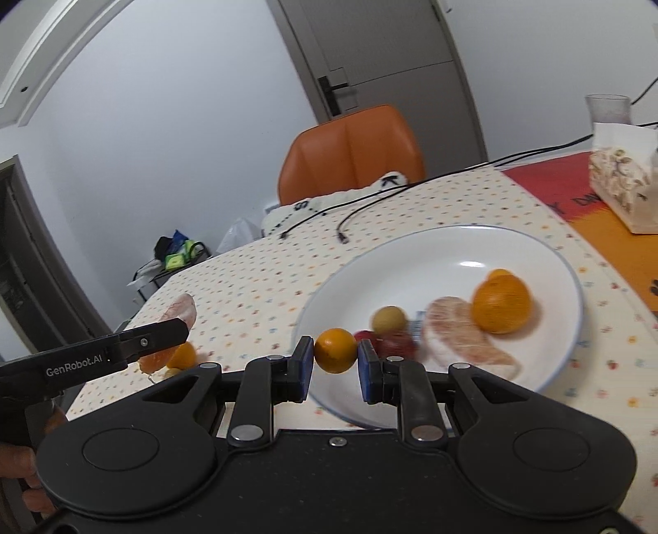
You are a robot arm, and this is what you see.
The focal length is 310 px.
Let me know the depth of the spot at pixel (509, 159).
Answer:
18.6 in.
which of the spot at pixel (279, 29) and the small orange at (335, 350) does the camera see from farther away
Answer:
The spot at pixel (279, 29).
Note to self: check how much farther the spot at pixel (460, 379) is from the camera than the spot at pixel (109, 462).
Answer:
1.7 in.
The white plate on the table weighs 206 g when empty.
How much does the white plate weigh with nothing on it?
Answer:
206 g
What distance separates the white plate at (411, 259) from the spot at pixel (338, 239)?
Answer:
7.2 in.
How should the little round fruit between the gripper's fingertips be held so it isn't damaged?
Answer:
Gently, without squeezing hard
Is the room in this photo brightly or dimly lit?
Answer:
Brightly lit
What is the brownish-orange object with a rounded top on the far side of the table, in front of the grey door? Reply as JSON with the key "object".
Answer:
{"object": "chair"}
